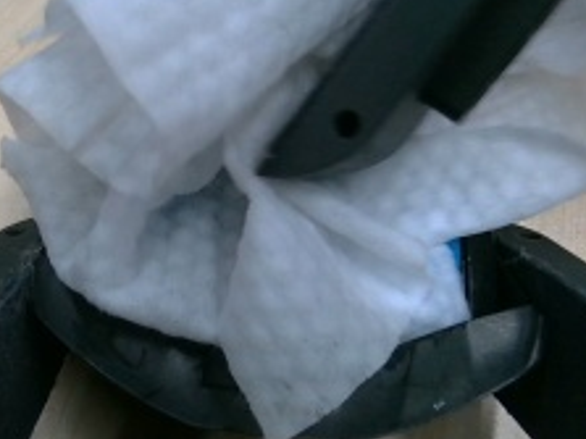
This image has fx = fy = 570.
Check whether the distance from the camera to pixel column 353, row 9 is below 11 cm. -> Yes
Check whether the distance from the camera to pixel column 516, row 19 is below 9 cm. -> Yes
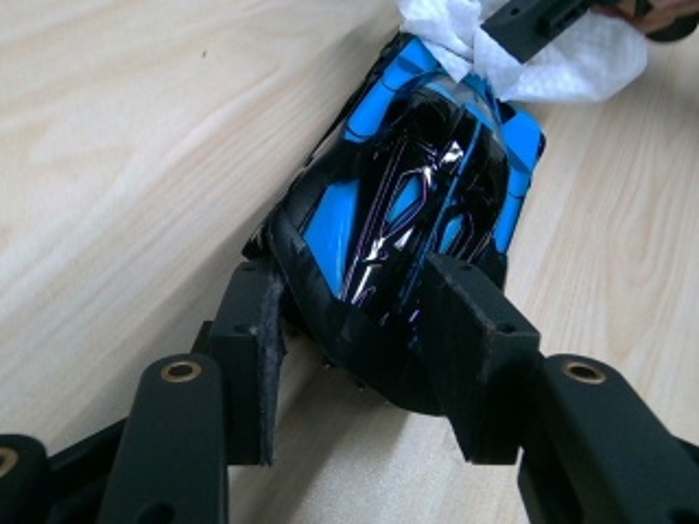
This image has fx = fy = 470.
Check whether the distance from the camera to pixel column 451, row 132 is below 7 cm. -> No
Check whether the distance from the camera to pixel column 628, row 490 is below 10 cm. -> Yes
